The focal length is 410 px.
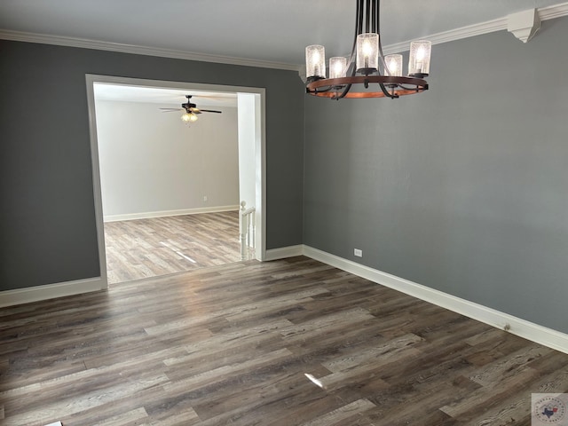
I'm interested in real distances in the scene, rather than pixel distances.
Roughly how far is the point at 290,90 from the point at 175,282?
292 cm

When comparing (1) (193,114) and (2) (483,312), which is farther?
(1) (193,114)

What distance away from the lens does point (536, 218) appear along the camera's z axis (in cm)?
326

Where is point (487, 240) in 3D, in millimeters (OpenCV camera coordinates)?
(1818, 250, 3619)

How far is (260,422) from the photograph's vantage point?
92.8 inches

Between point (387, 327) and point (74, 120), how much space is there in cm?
369

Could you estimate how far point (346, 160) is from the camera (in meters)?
5.02

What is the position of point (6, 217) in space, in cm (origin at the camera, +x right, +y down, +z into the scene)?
(-271, 5, 396)

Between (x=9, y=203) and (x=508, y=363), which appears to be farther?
(x=9, y=203)

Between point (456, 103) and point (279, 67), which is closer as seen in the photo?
point (456, 103)

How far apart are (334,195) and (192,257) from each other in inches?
91.3

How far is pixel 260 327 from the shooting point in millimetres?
3600

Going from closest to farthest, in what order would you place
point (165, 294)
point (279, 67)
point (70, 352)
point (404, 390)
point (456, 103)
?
point (404, 390) < point (70, 352) < point (456, 103) < point (165, 294) < point (279, 67)

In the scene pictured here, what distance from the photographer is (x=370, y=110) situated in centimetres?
461

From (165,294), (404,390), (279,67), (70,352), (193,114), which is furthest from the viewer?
(193,114)

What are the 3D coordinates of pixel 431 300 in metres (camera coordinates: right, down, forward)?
(1.51, 0.89, 4.14)

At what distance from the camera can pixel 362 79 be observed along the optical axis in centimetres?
202

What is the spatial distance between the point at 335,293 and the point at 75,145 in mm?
3155

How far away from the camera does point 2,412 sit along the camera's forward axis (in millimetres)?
2463

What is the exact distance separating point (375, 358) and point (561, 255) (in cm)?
165

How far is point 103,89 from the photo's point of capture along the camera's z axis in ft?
23.6

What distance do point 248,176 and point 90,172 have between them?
8.38 ft

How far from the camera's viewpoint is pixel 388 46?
4328mm
